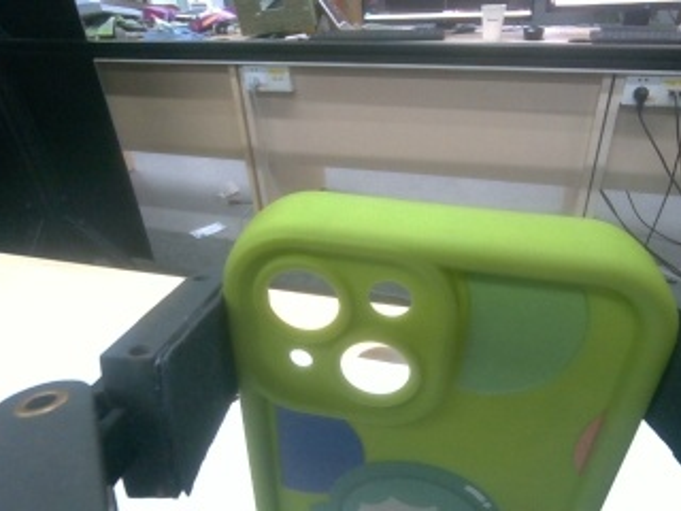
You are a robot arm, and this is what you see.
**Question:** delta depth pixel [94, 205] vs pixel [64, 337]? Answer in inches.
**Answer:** roughly 42.3 in

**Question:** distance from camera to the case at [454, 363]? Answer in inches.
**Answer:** roughly 3.1 in

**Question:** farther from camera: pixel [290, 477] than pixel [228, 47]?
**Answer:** no

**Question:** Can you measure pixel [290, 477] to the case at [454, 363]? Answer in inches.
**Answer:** roughly 1.7 in

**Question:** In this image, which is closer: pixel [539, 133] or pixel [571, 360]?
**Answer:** pixel [571, 360]

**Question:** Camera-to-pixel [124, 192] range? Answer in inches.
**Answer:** roughly 57.5 in

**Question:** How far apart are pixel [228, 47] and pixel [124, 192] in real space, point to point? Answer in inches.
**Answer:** roughly 24.0 in

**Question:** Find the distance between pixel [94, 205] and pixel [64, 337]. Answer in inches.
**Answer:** roughly 47.8 in

